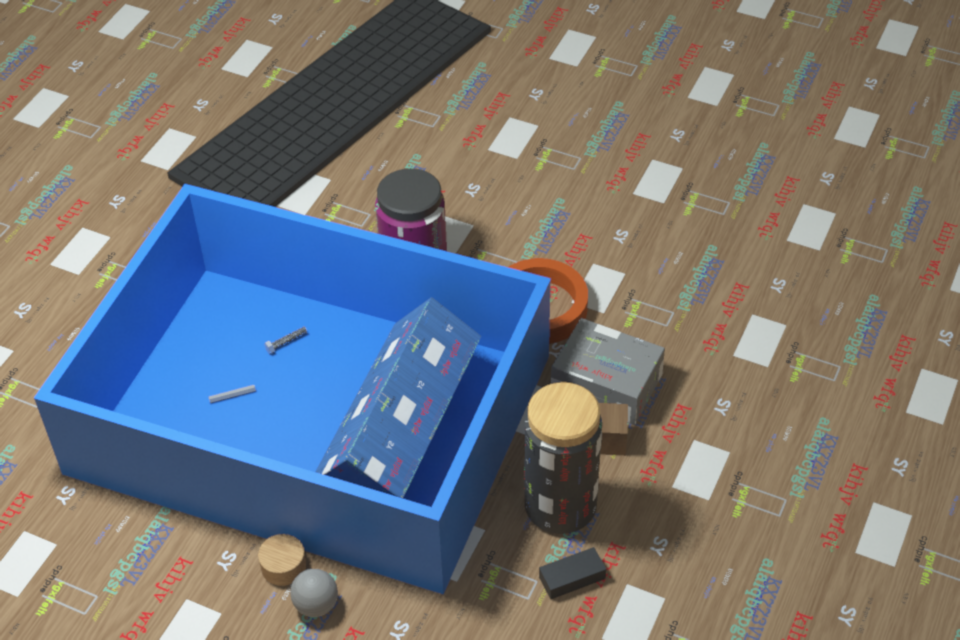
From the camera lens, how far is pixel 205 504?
1.479 m

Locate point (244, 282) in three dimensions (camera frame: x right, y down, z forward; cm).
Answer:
(-25.4, -4.0, 169.8)

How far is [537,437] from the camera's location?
1.389m

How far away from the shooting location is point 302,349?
5.362 feet

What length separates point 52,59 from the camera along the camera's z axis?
1957 mm

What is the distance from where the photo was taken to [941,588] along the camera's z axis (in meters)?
1.437

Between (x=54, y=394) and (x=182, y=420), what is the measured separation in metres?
0.160

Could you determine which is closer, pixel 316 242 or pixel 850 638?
pixel 850 638

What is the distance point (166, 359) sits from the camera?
5.343ft

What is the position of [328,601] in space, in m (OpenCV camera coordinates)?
(-0.135, 0.251, 1.405)

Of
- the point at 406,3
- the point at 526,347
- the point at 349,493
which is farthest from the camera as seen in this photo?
the point at 406,3

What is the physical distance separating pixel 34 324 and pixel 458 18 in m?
0.660

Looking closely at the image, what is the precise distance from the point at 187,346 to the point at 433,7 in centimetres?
59.8

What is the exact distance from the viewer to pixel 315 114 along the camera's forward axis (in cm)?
185.5

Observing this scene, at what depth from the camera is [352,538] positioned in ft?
4.680

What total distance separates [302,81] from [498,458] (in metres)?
0.610

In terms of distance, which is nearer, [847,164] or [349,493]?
[349,493]

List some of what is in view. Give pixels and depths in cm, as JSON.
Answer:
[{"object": "cube", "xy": [614, 428], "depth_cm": 151.9}, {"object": "bolt", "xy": [284, 340], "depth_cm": 163.2}]
